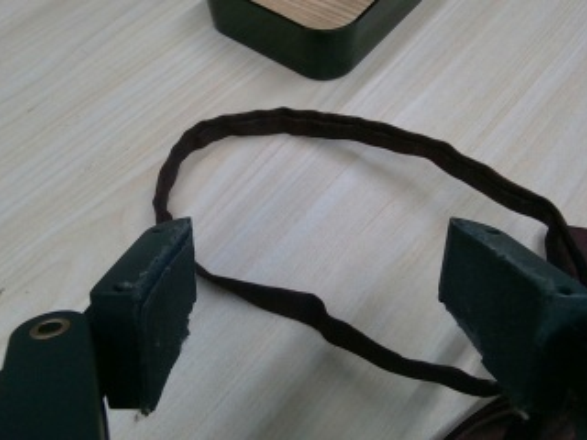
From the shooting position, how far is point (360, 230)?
16.8 centimetres

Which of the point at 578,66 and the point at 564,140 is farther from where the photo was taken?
the point at 578,66

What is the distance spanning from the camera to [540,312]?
7.0 cm

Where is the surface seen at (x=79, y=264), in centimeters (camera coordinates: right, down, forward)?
(-9.1, 1.9, 16.6)

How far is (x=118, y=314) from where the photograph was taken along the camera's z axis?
6.5 cm

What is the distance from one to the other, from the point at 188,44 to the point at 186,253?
18.0cm

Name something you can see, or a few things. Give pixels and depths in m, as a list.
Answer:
- strap [336,123]: 0.192 m

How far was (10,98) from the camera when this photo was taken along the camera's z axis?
0.702 ft

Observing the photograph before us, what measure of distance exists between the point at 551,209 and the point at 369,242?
0.074 meters

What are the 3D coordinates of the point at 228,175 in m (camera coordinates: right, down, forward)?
(-0.030, -0.021, 0.183)

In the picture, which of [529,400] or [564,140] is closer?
[529,400]

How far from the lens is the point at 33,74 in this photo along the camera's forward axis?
0.728 feet

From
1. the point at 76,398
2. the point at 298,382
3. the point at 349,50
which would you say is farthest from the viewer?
the point at 349,50

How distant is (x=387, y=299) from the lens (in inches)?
6.04

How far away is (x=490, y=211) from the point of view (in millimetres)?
169

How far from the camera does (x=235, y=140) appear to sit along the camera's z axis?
0.631 ft

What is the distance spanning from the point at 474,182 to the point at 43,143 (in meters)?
0.209

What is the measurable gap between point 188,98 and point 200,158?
0.135ft
